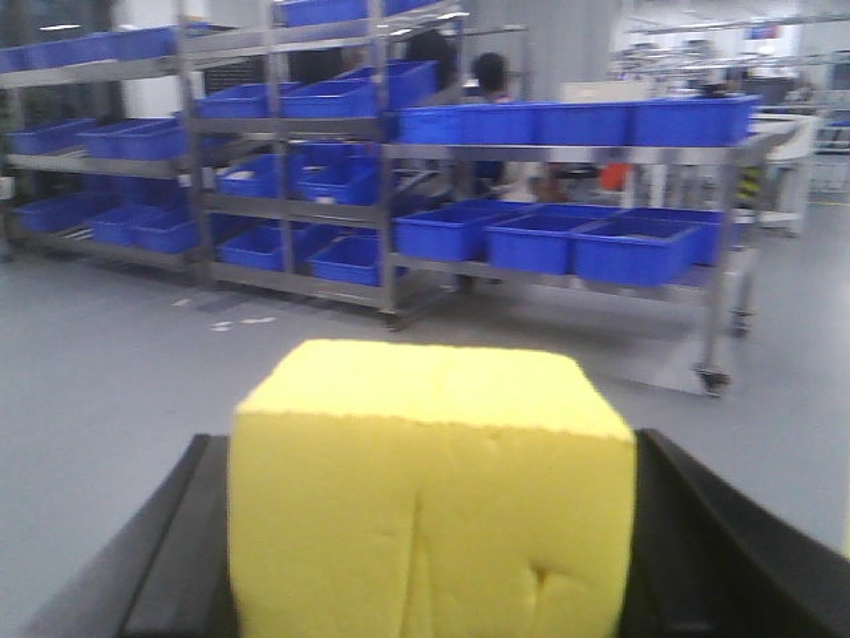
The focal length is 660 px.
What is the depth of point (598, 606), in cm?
8.5
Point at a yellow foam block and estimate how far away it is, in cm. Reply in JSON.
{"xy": [432, 480], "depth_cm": 8.1}
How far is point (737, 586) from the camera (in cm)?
7.8
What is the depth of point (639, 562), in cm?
8.9
